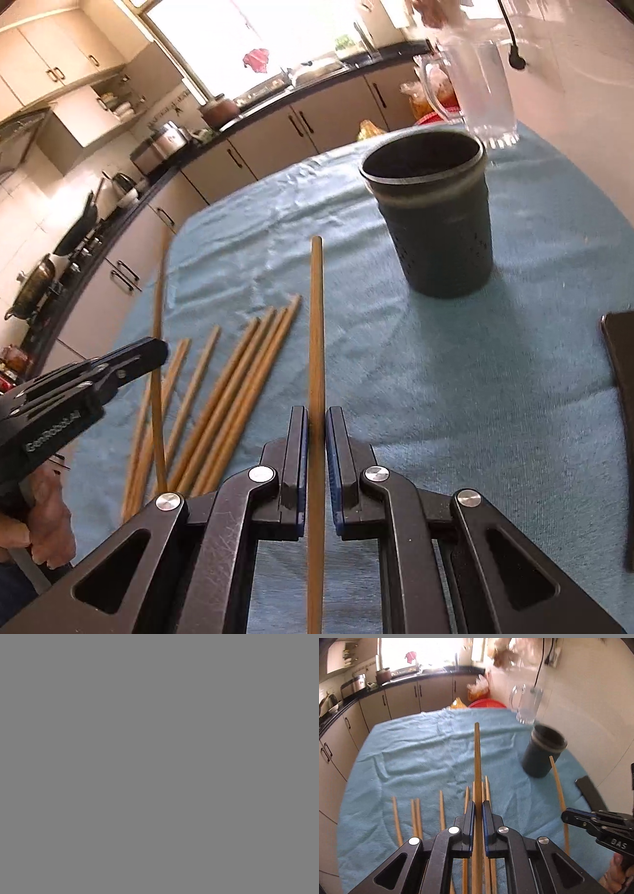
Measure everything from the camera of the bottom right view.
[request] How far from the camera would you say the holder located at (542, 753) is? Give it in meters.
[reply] 0.232 meters
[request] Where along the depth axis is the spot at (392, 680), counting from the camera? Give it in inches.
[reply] 41.3 inches
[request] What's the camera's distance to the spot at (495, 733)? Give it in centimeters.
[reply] 38.7 centimeters
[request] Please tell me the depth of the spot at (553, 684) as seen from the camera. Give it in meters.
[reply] 0.460 meters
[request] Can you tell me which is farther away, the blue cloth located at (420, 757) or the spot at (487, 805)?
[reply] the blue cloth located at (420, 757)
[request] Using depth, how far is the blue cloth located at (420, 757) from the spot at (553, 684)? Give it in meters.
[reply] 0.665 meters
